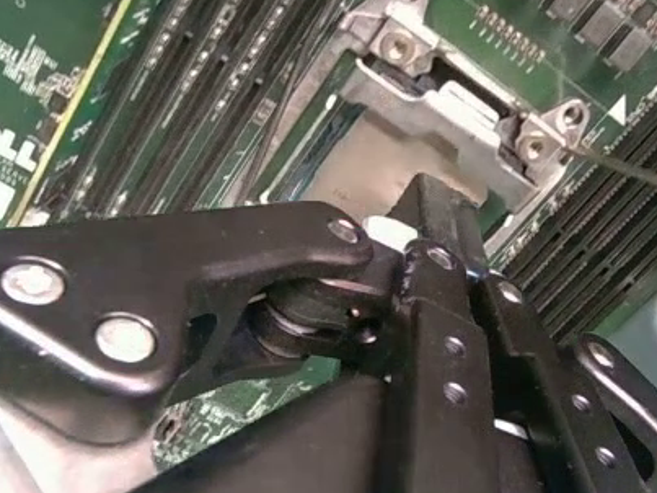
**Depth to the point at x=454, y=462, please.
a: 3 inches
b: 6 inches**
a

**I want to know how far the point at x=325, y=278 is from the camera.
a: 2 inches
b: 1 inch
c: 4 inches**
c

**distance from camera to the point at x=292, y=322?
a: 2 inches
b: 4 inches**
b

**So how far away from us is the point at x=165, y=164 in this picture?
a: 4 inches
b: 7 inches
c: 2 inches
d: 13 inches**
b

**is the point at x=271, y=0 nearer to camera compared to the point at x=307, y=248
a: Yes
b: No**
b

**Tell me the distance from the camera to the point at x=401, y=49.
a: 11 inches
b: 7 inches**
b

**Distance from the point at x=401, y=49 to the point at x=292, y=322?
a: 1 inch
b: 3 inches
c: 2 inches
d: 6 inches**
b

